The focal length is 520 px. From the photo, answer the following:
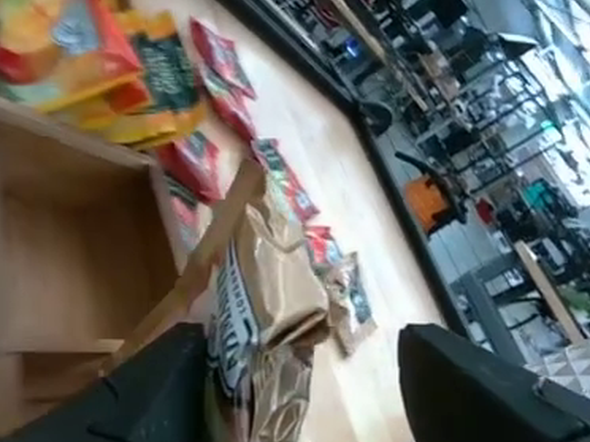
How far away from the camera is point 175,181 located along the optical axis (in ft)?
0.923

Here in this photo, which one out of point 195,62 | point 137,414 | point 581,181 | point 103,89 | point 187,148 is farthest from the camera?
point 581,181

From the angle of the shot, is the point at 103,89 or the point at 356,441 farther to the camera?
the point at 356,441

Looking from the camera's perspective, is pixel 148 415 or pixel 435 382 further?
pixel 435 382

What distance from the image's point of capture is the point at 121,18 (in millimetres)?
199

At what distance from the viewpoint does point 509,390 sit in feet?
0.239

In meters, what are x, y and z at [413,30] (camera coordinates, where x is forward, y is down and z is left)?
(4.507, -1.605, -0.986)

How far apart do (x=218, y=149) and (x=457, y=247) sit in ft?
13.176

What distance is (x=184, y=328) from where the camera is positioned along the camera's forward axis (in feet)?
0.310

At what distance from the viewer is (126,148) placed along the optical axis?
0.192 metres

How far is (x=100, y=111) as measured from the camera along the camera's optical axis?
182 millimetres

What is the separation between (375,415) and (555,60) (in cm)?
470.7

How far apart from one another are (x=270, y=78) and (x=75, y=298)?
0.421 m

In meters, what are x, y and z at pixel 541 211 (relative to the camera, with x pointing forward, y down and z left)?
(3.965, -0.064, -1.821)

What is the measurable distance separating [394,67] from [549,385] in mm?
3077

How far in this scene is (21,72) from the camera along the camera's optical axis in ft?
0.564

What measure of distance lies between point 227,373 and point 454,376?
1.49 inches

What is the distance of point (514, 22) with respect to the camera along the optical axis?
4636mm

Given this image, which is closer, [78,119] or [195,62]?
[78,119]

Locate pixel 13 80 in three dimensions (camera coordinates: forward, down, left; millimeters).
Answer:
(171, -49, 97)

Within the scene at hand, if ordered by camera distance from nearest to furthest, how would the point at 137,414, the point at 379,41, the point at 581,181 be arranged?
the point at 137,414 → the point at 379,41 → the point at 581,181

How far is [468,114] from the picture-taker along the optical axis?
14.824ft

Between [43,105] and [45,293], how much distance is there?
66 mm
